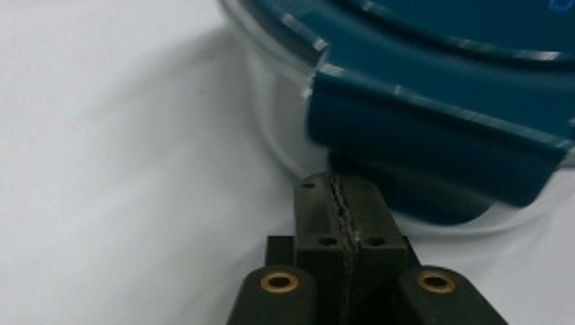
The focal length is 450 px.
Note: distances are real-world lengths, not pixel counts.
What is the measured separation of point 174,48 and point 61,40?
5.0 cm

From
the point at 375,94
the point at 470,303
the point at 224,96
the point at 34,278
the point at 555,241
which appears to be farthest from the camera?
the point at 224,96

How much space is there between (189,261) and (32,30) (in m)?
0.142

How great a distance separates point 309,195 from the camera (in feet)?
0.303

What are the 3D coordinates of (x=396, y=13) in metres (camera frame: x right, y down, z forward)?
(0.025, -0.034, 0.105)

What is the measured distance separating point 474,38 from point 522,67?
14mm

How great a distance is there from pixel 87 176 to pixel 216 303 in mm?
65

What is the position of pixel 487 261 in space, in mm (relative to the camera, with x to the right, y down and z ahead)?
(66, 33, 144)

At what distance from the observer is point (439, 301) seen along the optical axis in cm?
6.6

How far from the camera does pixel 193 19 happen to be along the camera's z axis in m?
0.222

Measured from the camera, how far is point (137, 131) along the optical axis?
0.558ft

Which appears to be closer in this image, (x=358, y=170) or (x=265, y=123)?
(x=358, y=170)

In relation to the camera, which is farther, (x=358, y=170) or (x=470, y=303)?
(x=358, y=170)

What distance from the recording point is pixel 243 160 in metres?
0.165

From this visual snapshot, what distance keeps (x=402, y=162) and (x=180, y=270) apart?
0.237 feet

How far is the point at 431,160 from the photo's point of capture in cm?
11.3

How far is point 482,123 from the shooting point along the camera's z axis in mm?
102

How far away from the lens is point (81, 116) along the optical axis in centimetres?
17.3

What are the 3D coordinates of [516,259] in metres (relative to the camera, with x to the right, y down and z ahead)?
(0.076, 0.032, 0.146)

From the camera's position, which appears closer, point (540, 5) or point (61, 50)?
point (540, 5)

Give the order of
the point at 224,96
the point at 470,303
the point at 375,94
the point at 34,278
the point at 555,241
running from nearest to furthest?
1. the point at 470,303
2. the point at 375,94
3. the point at 34,278
4. the point at 555,241
5. the point at 224,96

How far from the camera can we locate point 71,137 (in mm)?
165

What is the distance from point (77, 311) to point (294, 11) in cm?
9.9
